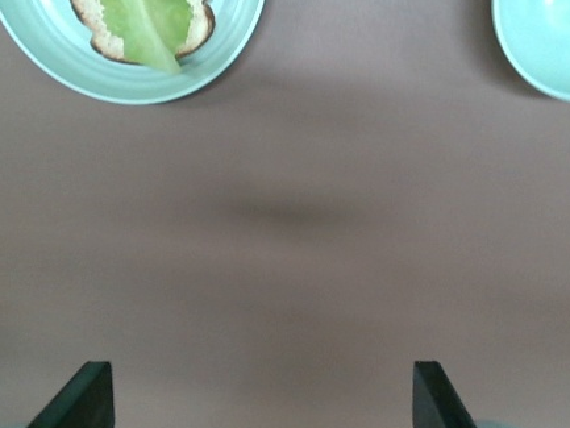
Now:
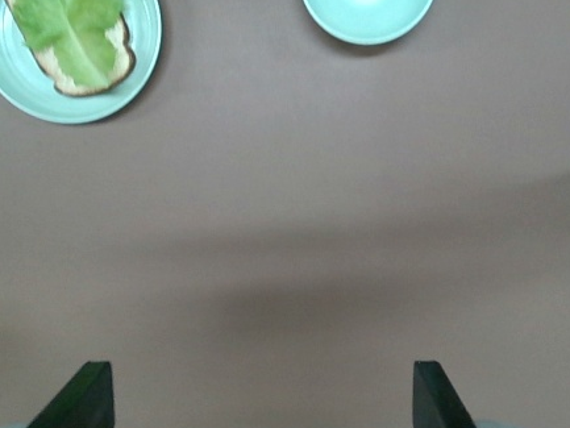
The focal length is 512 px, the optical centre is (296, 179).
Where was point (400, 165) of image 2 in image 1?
[532, 243]
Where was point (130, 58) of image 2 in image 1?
[209, 24]
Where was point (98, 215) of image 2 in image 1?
[124, 220]
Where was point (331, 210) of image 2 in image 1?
[427, 277]
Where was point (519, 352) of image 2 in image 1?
out of view
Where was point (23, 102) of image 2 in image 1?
[42, 54]
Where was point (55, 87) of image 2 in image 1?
[93, 43]
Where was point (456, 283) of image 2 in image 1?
[548, 387]
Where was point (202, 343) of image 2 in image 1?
[226, 389]
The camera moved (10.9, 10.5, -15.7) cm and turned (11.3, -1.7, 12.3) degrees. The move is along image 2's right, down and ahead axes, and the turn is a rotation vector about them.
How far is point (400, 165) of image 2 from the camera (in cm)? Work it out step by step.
In image 1: (532, 243)
Lens distortion: small
Corrected for the turn = (532, 243) rotated by (-11.3, 1.7, -12.3) degrees = (579, 293)
Disparity in x = 579 - 400 = 179 px
Pixels from centre = 579 - 296 = 283 px
Depth = (focal length * move right - pixels from centre * move ahead) / disparity = (512 * 10.9 - 283 * (-15.7)) / 179 = (5580.8 - (-4443.1)) / 179 = 10023.9 / 179 = 56.0 cm
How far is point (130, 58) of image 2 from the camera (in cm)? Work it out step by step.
In image 1: (209, 24)
Lens distortion: small
Corrected for the turn = (209, 24) rotated by (-11.3, 1.7, -12.3) degrees = (208, 148)
Disparity in y = 148 - 58 = 90 px
Pixels from centre = 148 - 179 = -31 px
Depth = (focal length * move down - pixels from centre * move ahead) / disparity = (512 * 10.5 - (-31) * (-15.7)) / 90 = (5376 - 486.7) / 90 = 4889.3 / 90 = 54.3 cm
